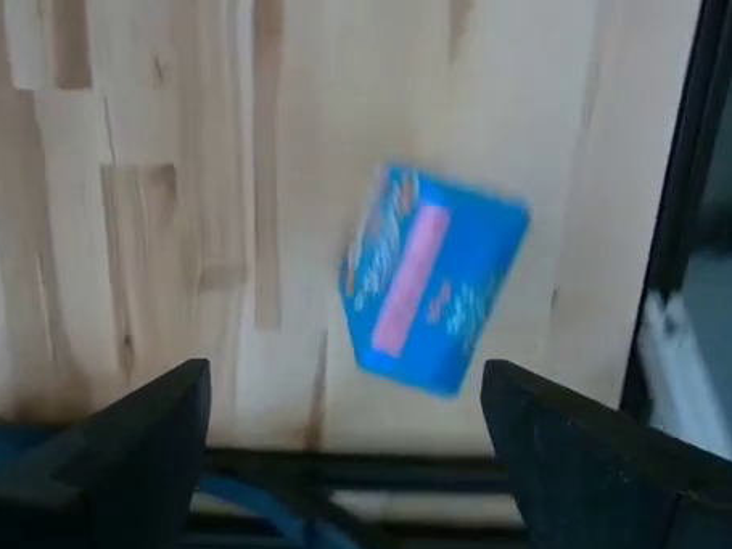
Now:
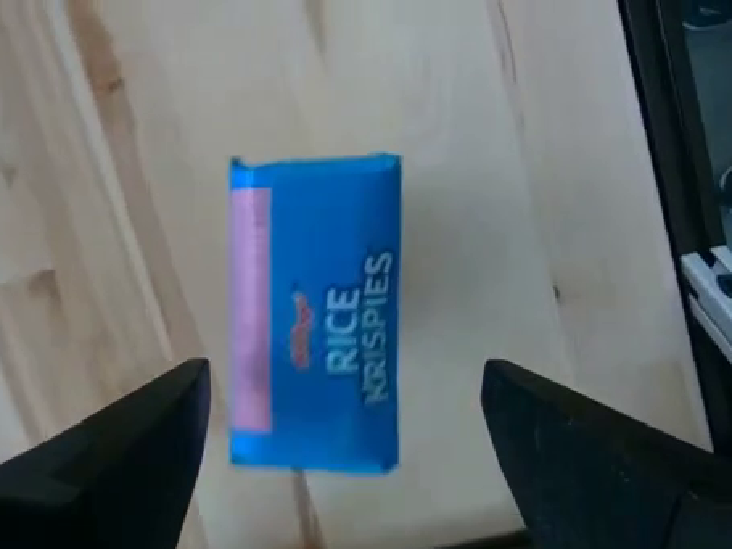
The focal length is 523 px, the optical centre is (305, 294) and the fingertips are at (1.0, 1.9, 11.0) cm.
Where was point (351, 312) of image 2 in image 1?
[470, 300]
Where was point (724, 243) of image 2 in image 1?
[680, 290]
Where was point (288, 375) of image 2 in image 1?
[420, 327]
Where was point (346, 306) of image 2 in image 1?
[469, 295]
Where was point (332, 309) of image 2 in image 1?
[461, 295]
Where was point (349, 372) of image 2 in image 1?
[457, 334]
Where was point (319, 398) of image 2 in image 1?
[434, 344]
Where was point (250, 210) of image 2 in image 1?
[432, 220]
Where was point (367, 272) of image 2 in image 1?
[489, 282]
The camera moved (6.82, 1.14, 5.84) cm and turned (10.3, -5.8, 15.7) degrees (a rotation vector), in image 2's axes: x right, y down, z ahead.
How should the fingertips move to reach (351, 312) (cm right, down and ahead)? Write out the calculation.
In image 1: (470, 300)
Lens distortion: small
Without the rotation = (470, 300) rotated by (-10.3, 5.8, -15.7) degrees = (540, 341)
Disparity in x = 540 - 351 = 189 px
Pixels from centre = 540 - 305 = 235 px
Depth = (focal length * move right - pixels from centre * move ahead) / disparity = (523 * 6.82 - 235 * 5.84) / 189 = (3566.86 - 1372.4) / 189 = 2194.46 / 189 = 11.6 cm
Right of the camera = (x - centre x) * depth / focal length = (351 - 305) * 11.6 / 523 = 1.0 cm
Down from the camera = (y - centre y) * depth / focal length = (312 - 294) * 11.6 / 523 = 0.4 cm
From the fingertips = (right, down, depth) - fingertips = (1.0, 0.4, 11.6) - (1.0, 1.9, 11.0) = (0.0, -1.5, 0.6) cm
If I closed now, would that point be between the fingertips? maybe
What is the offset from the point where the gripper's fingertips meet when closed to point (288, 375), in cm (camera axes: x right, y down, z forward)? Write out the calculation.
In image 1: (420, 327)
Lens distortion: small
Without the rotation = (420, 327) rotated by (-10.3, 5.8, -15.7) degrees = (498, 383)
Disparity in x = 498 - 288 = 210 px
Pixels from centre = 498 - 305 = 193 px
Depth = (focal length * move right - pixels from centre * move ahead) / disparity = (523 * 6.82 - 193 * 5.84) / 210 = (3566.86 - 1127.12) / 210 = 2439.74 / 210 = 11.6 cm
Right of the camera = (x - centre x) * depth / focal length = (288 - 305) * 11.6 / 523 = -0.4 cm
Down from the camera = (y - centre y) * depth / focal length = (375 - 294) * 11.6 / 523 = 1.8 cm
From the fingertips = (right, down, depth) - fingertips = (-0.4, 1.8, 11.6) - (1.0, 1.9, 11.0) = (-1.4, -0.1, 0.6) cm
If I closed now, would that point be between the fingertips? maybe
